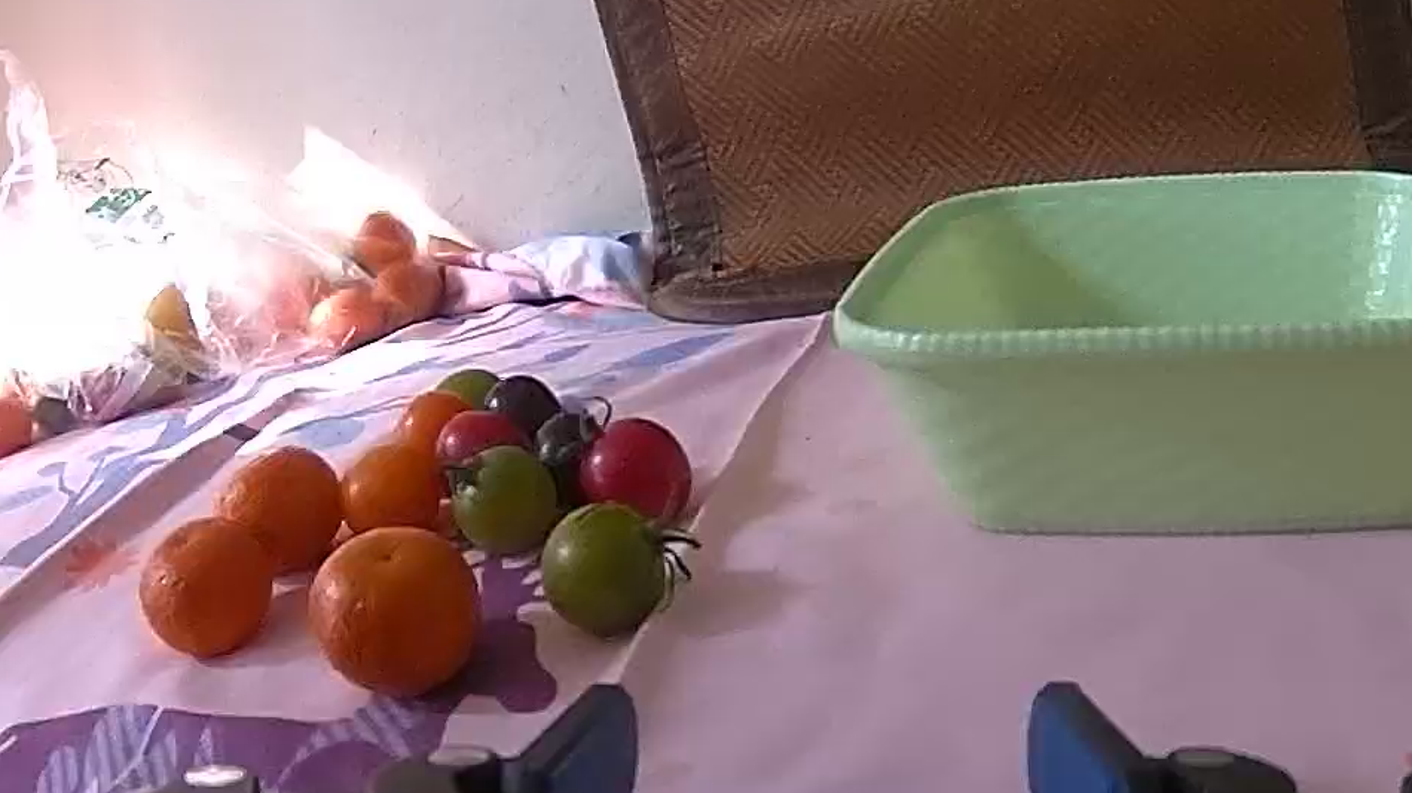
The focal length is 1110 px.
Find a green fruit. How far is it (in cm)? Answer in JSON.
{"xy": [501, 495], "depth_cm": 27.9}
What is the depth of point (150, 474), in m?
0.37
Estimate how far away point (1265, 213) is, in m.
0.35
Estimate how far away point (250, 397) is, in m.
0.48
